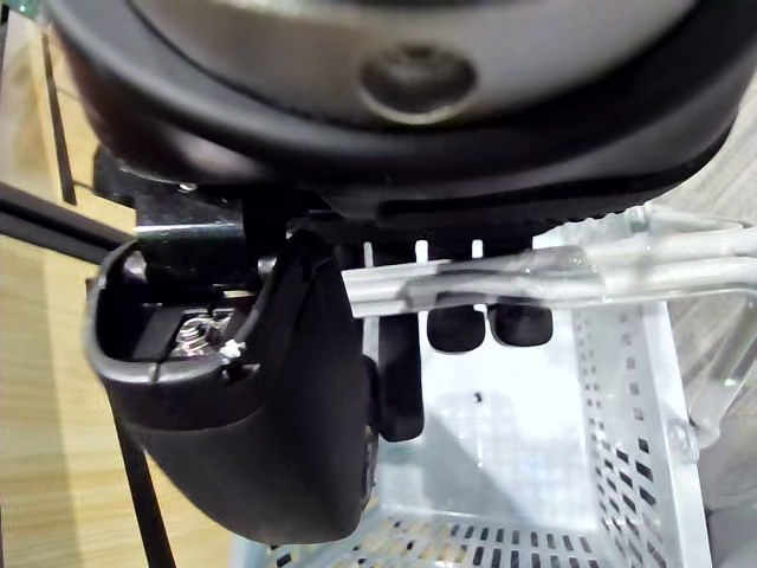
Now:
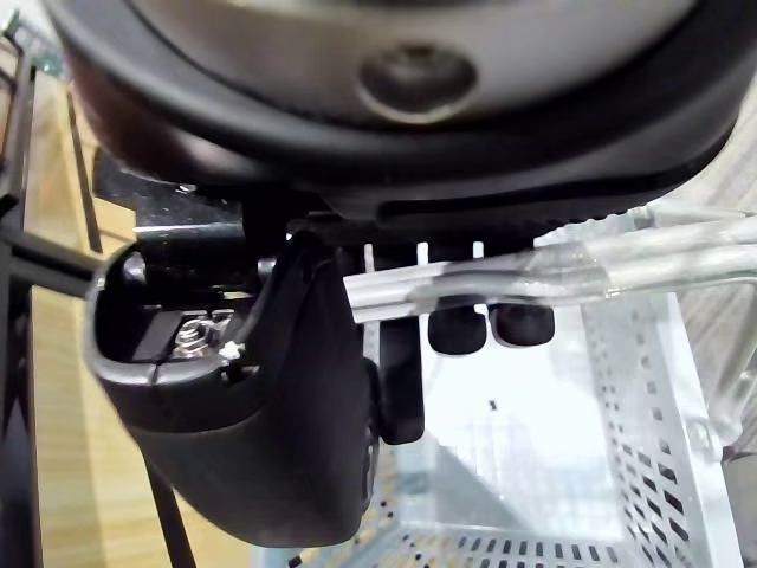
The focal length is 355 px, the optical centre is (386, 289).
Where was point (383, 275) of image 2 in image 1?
moved
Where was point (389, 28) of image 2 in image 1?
on the gripper
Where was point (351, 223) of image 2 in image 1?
on the gripper
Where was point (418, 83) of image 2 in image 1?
on the gripper
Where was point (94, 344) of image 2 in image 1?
on the gripper
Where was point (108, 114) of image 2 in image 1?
on the gripper
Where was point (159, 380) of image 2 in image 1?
on the gripper
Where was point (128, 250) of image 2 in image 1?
on the gripper
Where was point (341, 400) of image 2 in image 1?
on the gripper
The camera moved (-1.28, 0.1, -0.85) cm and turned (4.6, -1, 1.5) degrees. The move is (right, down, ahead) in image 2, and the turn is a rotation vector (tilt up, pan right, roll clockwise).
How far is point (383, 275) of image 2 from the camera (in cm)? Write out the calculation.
Match in image 1: it moved, so can't triangulate
Depth ≈ 9.9 cm
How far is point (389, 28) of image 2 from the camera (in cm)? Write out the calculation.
Match in image 1: it moves with the camera, so can't triangulate
Depth ≈ 3.9 cm
